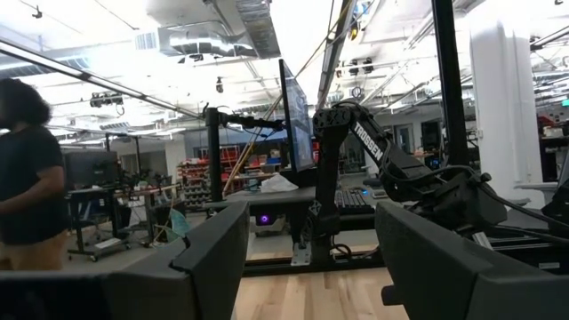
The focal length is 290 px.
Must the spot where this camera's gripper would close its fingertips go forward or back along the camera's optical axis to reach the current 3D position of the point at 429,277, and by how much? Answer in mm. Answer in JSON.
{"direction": "back", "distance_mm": 38}

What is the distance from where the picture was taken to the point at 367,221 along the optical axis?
977mm

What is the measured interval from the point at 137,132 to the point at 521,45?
17.890 feet

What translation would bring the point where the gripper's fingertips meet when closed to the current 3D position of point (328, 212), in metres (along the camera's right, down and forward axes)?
(0.094, 0.104, 0.613)

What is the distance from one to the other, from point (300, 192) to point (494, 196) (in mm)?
711

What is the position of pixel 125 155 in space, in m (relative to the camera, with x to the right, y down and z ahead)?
(-2.760, -0.131, 4.894)

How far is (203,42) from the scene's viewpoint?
339.3 cm

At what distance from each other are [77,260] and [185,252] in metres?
3.99

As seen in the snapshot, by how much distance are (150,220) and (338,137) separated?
351.5cm

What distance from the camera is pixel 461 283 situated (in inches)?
2.39

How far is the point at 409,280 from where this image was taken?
0.267 feet

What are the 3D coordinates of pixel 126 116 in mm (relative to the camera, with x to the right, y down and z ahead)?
(-2742, -800, 4888)

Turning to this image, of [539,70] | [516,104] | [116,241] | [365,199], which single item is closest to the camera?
[365,199]

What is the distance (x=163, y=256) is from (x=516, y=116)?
3.81 m

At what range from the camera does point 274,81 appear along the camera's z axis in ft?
16.05

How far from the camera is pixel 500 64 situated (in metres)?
3.00

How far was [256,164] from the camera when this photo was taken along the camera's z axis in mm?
4885

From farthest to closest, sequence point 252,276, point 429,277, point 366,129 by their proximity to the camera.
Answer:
1. point 252,276
2. point 366,129
3. point 429,277

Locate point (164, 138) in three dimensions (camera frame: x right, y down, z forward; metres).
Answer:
(-2.114, -0.425, 4.966)

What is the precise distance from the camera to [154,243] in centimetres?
354.8

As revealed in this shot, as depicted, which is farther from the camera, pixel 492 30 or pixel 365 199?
pixel 492 30

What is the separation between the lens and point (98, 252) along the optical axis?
3.19 m

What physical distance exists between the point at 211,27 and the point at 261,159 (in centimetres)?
221.7

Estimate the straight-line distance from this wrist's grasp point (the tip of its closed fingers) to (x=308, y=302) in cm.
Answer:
51.2

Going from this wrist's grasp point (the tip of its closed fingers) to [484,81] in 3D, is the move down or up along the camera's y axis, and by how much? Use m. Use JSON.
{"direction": "up", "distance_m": 0.922}

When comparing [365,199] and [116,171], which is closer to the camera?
[365,199]

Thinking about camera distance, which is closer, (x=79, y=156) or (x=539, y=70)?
(x=79, y=156)
